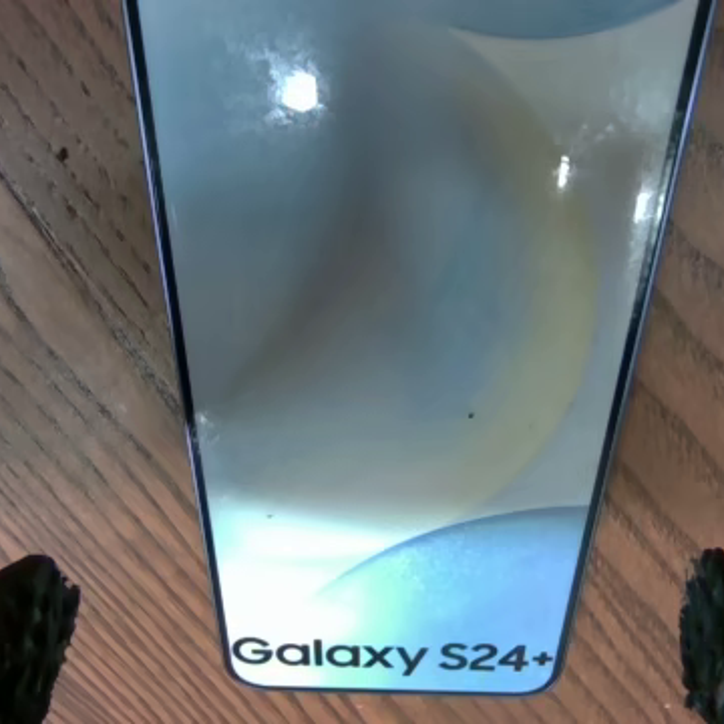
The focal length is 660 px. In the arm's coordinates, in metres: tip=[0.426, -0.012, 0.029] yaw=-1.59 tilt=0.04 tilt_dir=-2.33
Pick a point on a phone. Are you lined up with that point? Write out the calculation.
Phone: at (413, 151)
Spot straight below the gripper: (377, 487)
Gap right in the image ~ 0.005 m
Gap up in the image ~ 0.058 m
Image right, in the arm's axes = (cos(yaw), sin(yaw)) = (cos(-1.59), sin(-1.59)) = (-0.019, -1.000)
Image up, in the arm's axes = (-sin(yaw), cos(yaw)) = (1.000, -0.019)
Move = gap right * image right + gap up * image up = 0.005 * (-0.019, -1.000) + 0.058 * (1.000, -0.019) = (0.058, -0.006) m
Goal = tip + move = (0.426, -0.012) + (0.058, -0.006) = (0.484, -0.018) m
Length of the move = sqrt(0.058**2 + (-0.006)**2) = 0.058 m
Lined up (within 0.02 m)? 0.058 >= 0.02, so no
